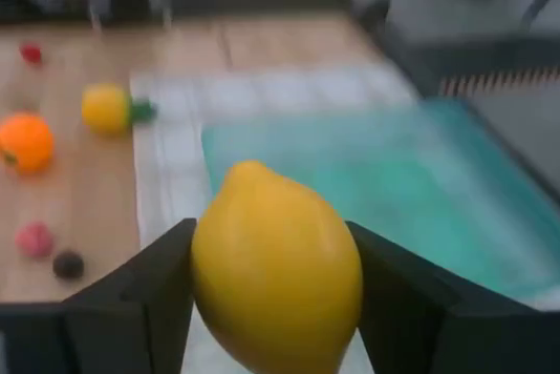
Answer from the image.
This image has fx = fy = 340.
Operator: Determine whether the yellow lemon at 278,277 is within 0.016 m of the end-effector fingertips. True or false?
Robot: False.
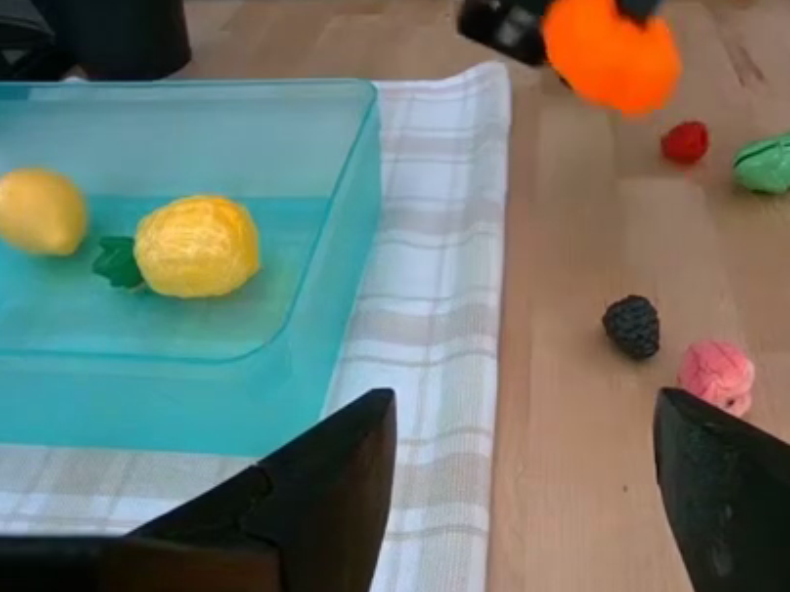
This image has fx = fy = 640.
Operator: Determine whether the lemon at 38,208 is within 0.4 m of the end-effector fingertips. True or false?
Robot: True.
